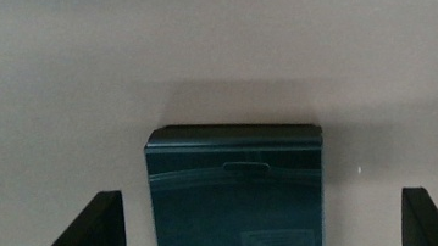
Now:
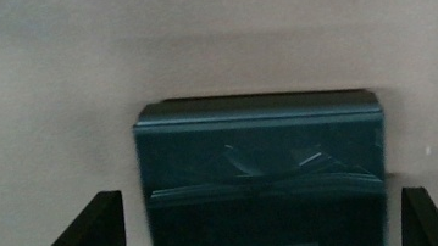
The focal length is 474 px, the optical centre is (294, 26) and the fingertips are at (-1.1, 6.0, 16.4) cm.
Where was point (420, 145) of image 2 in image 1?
[353, 166]
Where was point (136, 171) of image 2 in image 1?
[141, 177]
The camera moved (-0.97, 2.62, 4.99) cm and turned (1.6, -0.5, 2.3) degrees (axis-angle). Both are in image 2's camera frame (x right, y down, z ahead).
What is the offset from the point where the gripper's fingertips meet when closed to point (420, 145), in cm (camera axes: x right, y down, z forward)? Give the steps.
In image 1: (353, 166)
Lens distortion: small
With the camera's turn undone = (353, 166) rotated by (-1.6, 0.5, -2.3) degrees = (364, 178)
Disparity in x = 364 - 420 = -56 px
Pixels from centre = 364 - 294 = 70 px
Depth = (focal length · move right - pixels from centre · move ahead) / disparity = (474 · (-0.97) - 70 · 4.99) / (-56) = (-459.78 - 349.3) / (-56) = -809.08 / (-56) = 14.4 cm
Right of the camera = (x - centre x) · depth / focal length = (420 - 294) · 14.4 / 474 = 3.8 cm
Down from the camera = (y - centre y) · depth / focal length = (145 - 26) · 14.4 / 474 = 3.6 cm
Offset = (right, down, depth) - fingertips = (3.8, 3.6, 14.4) - (-1.1, 6.0, 16.4) = (4.9, -2.4, -2.0) cm
Would closing now pinch that exact spot? no
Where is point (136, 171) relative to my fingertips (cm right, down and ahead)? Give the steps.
In image 1: (141, 177)
Lens distortion: small
With the camera's turn undone = (141, 177) rotated by (-1.6, 0.5, -2.3) degrees = (151, 197)
Disparity in y = 197 - 171 = 26 px
Pixels from centre = 197 - 26 = 171 px
Depth = (focal length · move down - pixels from centre · move ahead) / disparity = (474 · 2.62 - 171 · 4.99) / 26 = (1241.88 - 853.29) / 26 = 388.59 / 26 = 14.9 cm
Right of the camera = (x - centre x) · depth / focal length = (136 - 294) · 14.9 / 474 = -5.0 cm
Down from the camera = (y - centre y) · depth / focal length = (171 - 26) · 14.9 / 474 = 4.6 cm
Offset = (right, down, depth) - fingertips = (-5.0, 4.6, 14.9) - (-1.1, 6.0, 16.4) = (-3.9, -1.4, -1.5) cm
Would closing now pinch that exact spot? maybe
